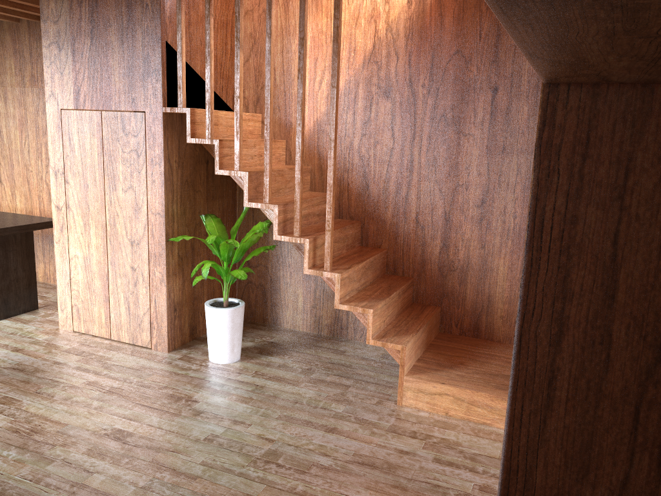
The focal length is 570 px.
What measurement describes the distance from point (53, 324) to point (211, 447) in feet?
7.25

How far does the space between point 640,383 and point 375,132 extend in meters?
3.62

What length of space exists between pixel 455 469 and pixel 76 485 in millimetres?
1642

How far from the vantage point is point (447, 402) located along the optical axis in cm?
309

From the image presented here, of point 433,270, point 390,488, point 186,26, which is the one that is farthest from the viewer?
point 186,26

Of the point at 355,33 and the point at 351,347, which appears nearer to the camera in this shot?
the point at 355,33

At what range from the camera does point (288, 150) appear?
4.13 meters

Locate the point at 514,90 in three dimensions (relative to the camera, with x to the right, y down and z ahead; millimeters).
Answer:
(1060, -973, 3469)

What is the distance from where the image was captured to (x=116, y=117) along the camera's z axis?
12.0ft

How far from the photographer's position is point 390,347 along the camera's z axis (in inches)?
125

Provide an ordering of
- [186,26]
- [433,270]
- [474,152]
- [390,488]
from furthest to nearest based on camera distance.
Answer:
[186,26], [433,270], [474,152], [390,488]

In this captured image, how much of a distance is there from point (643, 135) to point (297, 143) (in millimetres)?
2981

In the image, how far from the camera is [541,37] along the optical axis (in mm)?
185

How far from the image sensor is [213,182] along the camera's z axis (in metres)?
4.07

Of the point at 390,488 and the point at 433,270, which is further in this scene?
the point at 433,270

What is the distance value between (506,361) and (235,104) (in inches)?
87.0

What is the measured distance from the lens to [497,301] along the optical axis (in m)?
3.73

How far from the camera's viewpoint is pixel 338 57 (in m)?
3.05

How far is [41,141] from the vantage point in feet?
16.6

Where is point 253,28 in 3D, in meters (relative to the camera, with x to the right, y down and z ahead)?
(-0.62, -1.58, 4.07)

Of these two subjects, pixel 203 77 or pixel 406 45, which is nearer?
pixel 406 45

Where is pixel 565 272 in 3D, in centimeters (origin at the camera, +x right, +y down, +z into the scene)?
(14, 1, 34)

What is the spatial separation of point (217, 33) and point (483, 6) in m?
1.91
